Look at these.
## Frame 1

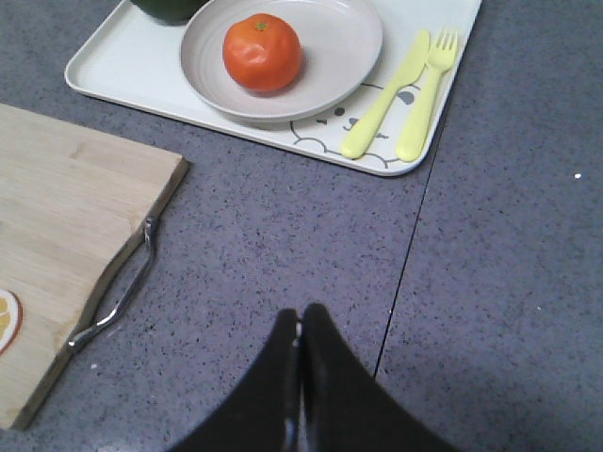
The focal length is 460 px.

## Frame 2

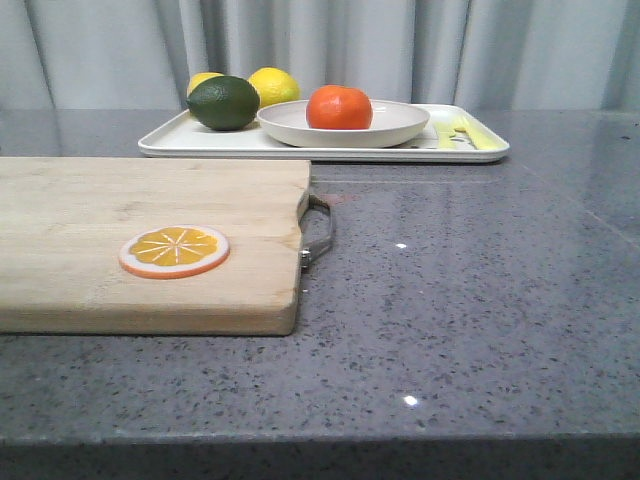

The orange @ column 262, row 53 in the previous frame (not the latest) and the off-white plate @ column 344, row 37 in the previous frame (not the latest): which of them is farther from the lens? The off-white plate.
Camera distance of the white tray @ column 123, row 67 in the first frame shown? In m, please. Roughly 0.496 m.
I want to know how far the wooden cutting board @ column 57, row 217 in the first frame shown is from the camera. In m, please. Roughly 0.389 m.
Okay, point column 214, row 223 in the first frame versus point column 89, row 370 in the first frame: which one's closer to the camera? Point column 89, row 370 in the first frame.
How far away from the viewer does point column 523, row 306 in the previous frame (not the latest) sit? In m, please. Roughly 0.331 m.
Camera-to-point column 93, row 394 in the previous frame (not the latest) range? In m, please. Roughly 0.328 m.
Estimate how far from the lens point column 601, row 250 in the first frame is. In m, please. Roughly 0.346 m.
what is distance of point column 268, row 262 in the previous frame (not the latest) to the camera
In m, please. Roughly 0.367 m.
